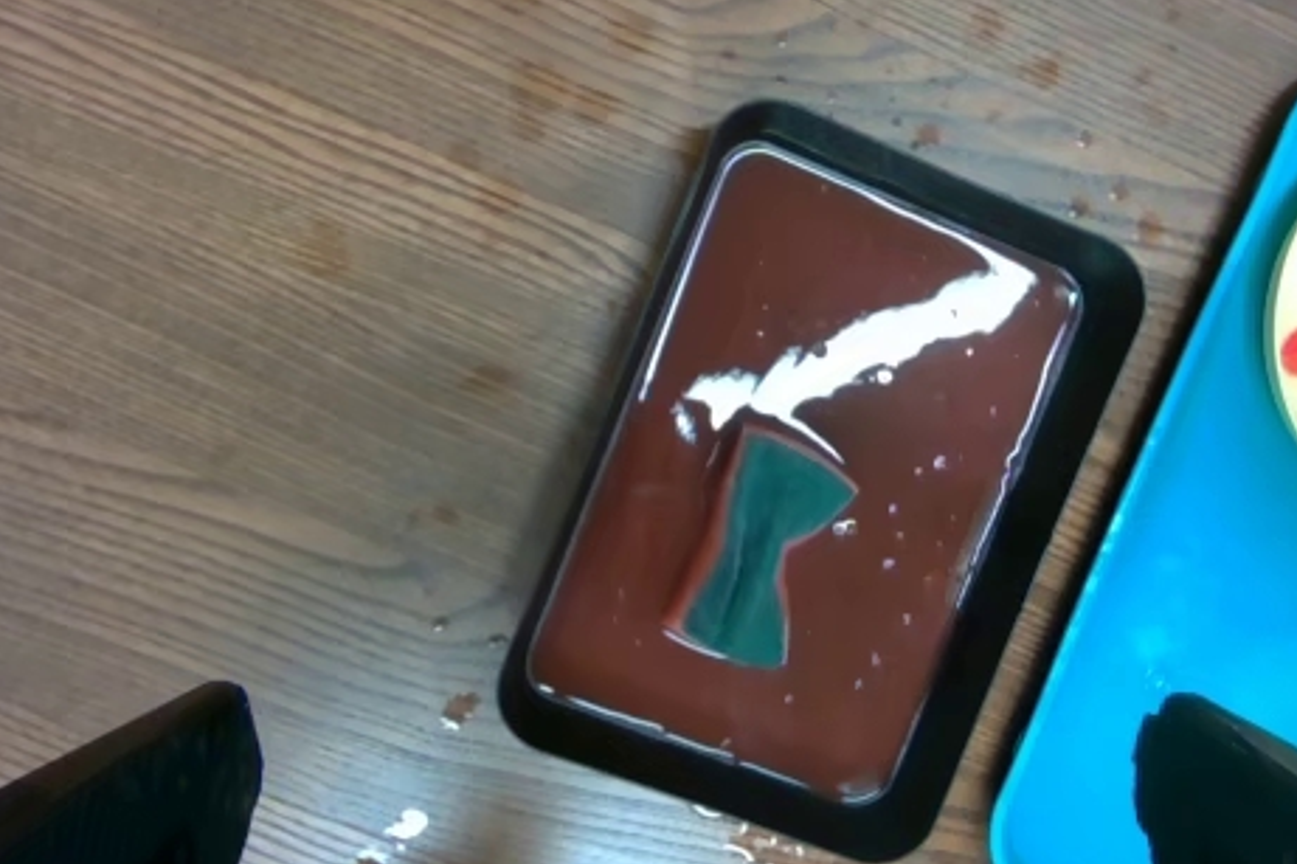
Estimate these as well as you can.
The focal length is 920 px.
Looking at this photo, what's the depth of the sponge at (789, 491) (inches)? 15.5 inches
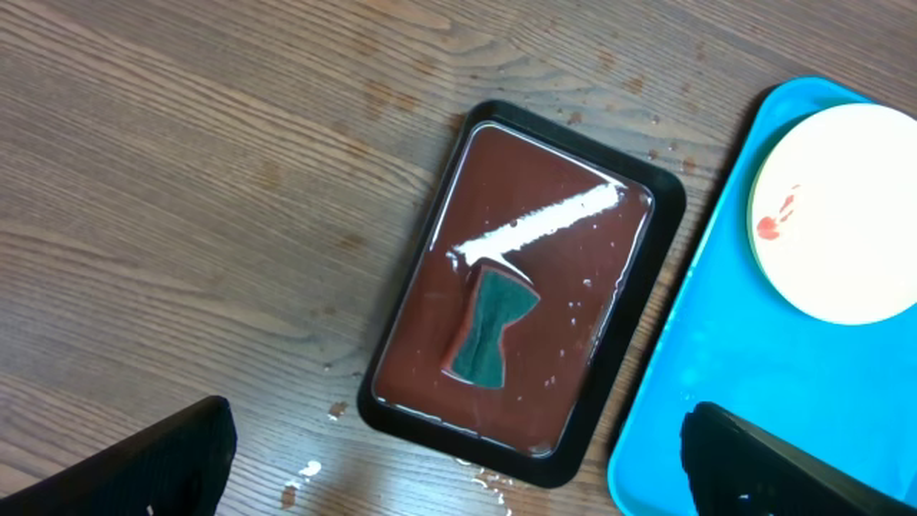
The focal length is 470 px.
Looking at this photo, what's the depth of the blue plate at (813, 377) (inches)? 16.6 inches
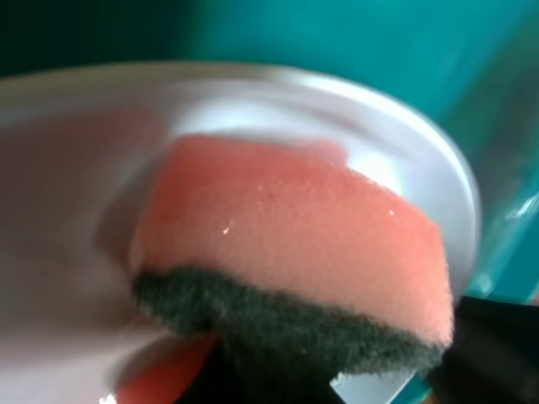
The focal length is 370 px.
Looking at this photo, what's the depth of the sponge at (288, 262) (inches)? 2.9 inches
